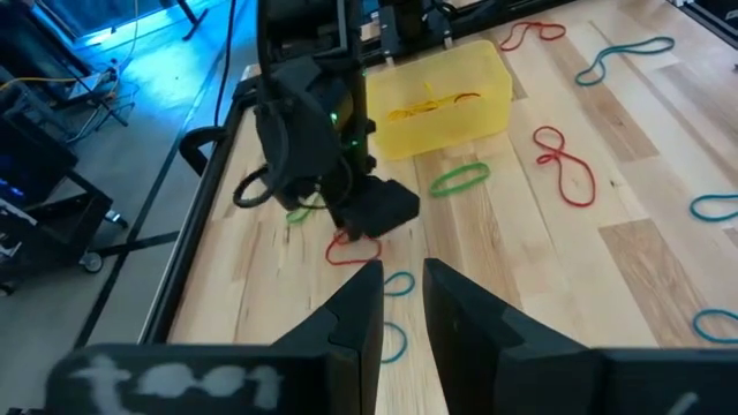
Distance from camera: which is greater, the surface at (619, 27) or the surface at (122, 119)? -> surface at (122, 119)
how far the surface at (609, 24) from the surface at (31, 200)
Report lengths in millimetres. A rough figure will do. -> 3467
How much more distant from the viewpoint is the surface at (609, 24) than the surface at (627, 103)? Report lengths in millimetres. A rough figure will do. -> 107
is the surface at (31, 200) behind the surface at (700, 163) depth-wise
Reply YES or NO. -> YES
How much distance separates the camera from the surface at (115, 206)? Report lengths in millimetres. A rough figure will do. -> 2329
What's the straight distance from the surface at (115, 206) over to the surface at (619, 27)? Report lengths in millimetres. A rough figure will do. -> 2673
What is the direct line distance between the surface at (627, 103) and the surface at (122, 119)? Report lengths in millimetres. A rough figure will do. -> 3755
